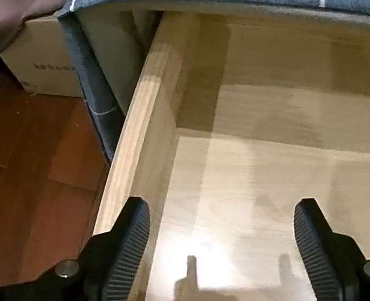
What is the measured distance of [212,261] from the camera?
238mm

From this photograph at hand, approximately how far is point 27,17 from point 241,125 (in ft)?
1.44

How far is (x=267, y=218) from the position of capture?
24.5 cm

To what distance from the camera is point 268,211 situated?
24.7 centimetres

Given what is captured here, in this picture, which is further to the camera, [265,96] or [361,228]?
[265,96]

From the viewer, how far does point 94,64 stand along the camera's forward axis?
0.22 meters

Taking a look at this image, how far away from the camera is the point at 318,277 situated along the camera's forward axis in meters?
0.09

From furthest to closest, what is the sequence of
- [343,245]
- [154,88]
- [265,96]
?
[265,96]
[154,88]
[343,245]

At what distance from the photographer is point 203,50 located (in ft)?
1.02

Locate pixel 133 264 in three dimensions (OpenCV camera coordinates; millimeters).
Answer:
(-17, 37, 104)

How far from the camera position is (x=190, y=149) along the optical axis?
27.4cm

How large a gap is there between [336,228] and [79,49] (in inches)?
8.90

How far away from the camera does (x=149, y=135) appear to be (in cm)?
21.2

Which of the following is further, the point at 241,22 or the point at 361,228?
the point at 241,22

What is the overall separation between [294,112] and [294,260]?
4.94 inches

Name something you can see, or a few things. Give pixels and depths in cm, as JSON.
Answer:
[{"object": "cardboard box", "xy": [43, 60], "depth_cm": 59.9}]

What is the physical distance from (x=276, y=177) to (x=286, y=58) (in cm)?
11.9

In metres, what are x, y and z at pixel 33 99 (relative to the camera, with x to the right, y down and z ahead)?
(-0.369, -0.114, 0.740)
